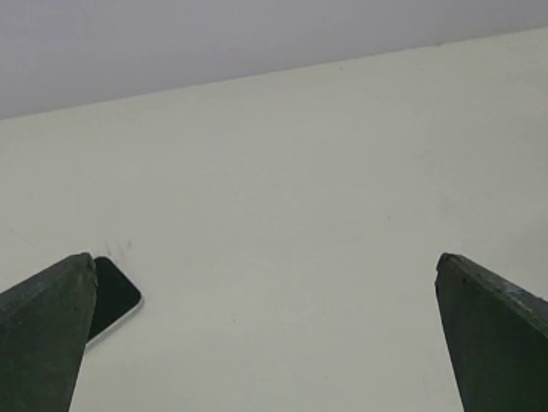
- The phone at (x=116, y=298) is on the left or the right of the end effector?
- Left
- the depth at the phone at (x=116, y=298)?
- About 20.0 inches
